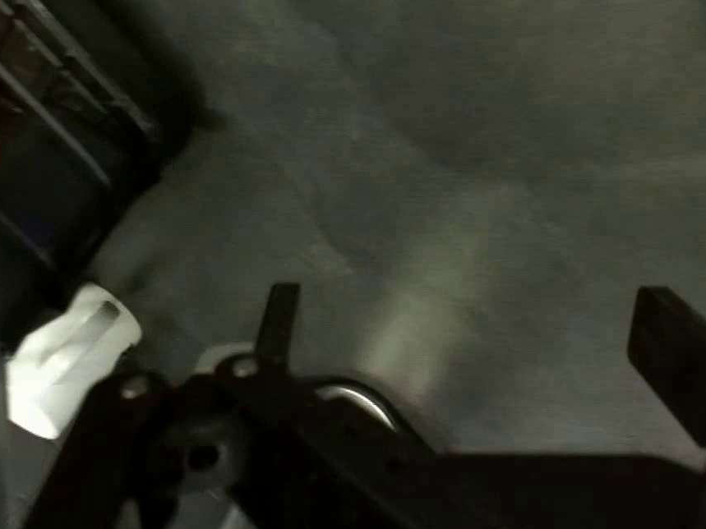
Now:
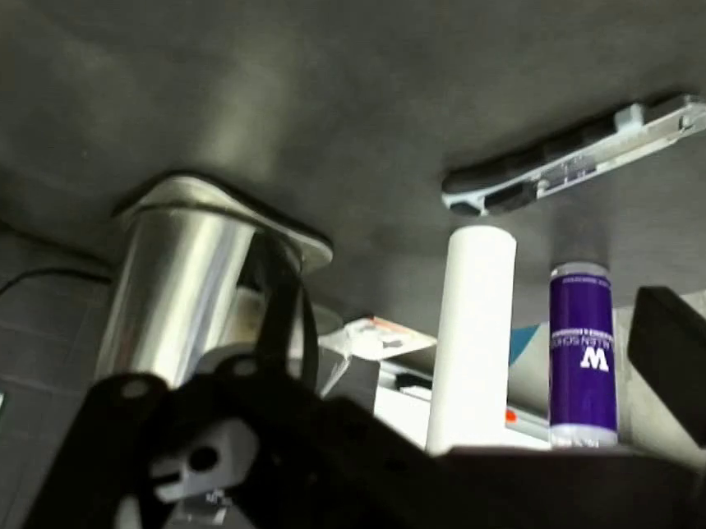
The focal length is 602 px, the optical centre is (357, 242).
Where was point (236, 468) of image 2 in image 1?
on the gripper
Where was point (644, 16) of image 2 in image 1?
out of view
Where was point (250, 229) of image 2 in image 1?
hidden
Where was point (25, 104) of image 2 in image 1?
[242, 285]
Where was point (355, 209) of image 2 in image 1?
hidden
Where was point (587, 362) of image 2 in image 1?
out of view
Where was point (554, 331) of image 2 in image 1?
out of view
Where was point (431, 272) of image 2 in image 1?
out of view
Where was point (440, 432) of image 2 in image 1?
out of view
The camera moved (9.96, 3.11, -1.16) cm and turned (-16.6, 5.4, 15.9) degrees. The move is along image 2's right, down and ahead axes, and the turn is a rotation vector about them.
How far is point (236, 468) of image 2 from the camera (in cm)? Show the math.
Match in image 1: it moves with the camera, so can't triangulate
Depth: about 11.5 cm
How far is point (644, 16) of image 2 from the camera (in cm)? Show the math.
Match in image 1: out of view, so can't triangulate
Depth: about 26.8 cm
